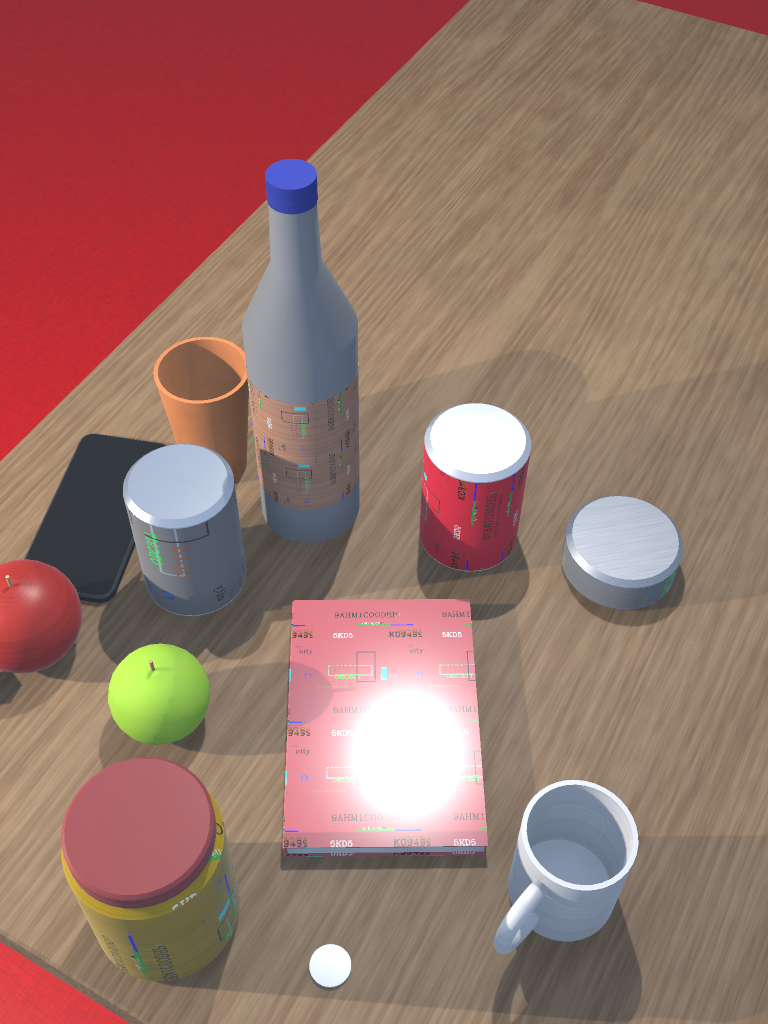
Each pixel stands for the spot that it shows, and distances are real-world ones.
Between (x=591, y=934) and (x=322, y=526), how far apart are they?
1.126ft

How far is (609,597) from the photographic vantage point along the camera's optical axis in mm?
841

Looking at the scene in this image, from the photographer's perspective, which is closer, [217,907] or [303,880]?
[217,907]

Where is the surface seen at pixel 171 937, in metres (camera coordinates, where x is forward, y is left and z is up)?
(0.631, 0.114, -0.229)

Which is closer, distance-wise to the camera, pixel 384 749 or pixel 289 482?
pixel 384 749

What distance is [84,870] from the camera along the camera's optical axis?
59.9 centimetres

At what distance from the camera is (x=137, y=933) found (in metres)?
0.618

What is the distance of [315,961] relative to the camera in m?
0.691

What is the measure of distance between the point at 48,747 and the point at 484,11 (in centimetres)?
102.7

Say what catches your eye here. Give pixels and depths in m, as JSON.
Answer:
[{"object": "mug", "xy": [574, 852], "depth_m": 0.733}, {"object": "can", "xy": [473, 485], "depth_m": 0.793}]

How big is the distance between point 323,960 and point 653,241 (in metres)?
0.738

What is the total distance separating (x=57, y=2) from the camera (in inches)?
106.04

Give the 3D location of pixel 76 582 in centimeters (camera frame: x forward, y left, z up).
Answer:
(85.4, 22.4, -5.1)

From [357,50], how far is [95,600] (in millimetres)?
2041

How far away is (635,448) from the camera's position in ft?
3.129

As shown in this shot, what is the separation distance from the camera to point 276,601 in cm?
85.5

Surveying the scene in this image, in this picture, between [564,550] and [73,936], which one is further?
[564,550]

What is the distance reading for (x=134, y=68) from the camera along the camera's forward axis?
8.269 ft
